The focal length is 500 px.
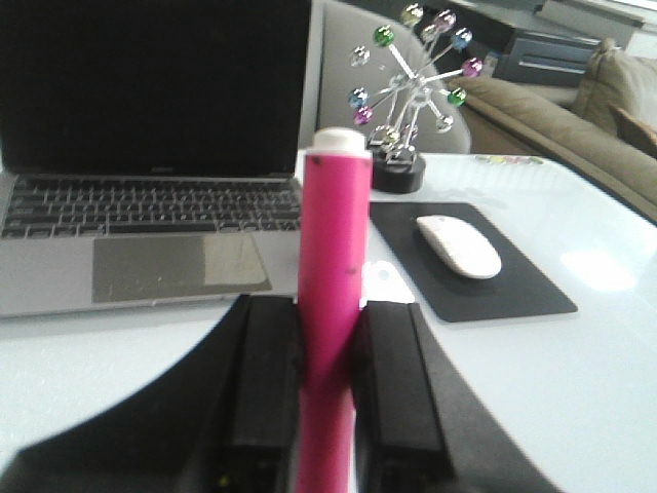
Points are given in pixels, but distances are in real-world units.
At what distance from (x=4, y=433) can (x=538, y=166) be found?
0.791 m

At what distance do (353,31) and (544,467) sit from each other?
2.381 feet

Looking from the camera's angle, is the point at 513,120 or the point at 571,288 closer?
the point at 571,288

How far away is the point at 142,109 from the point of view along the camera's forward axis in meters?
0.513

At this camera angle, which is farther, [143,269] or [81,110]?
[81,110]

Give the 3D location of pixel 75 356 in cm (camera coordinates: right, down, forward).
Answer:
(-17.0, 8.9, 34.0)

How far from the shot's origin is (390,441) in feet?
0.244

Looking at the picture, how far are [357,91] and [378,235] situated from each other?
0.570ft

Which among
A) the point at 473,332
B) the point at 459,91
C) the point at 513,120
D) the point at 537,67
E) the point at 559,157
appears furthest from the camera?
the point at 537,67

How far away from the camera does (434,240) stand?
52.9cm

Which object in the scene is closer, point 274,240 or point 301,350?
point 301,350

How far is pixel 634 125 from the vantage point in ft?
4.093

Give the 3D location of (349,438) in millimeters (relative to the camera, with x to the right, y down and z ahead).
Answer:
(5, 49, 116)

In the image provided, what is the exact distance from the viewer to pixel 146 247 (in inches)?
17.22

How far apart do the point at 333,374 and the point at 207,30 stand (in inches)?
18.47

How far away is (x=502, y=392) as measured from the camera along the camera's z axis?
39.1 centimetres

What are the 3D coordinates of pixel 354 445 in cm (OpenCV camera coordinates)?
(0.5, 4.5, 10.3)

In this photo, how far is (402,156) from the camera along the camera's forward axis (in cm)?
65.3

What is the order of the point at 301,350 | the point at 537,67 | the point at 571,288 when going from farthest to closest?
the point at 537,67
the point at 571,288
the point at 301,350

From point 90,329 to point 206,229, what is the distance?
0.143m

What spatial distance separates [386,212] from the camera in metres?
0.593

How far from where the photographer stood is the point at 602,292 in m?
0.545

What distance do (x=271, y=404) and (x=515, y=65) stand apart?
187.0 centimetres
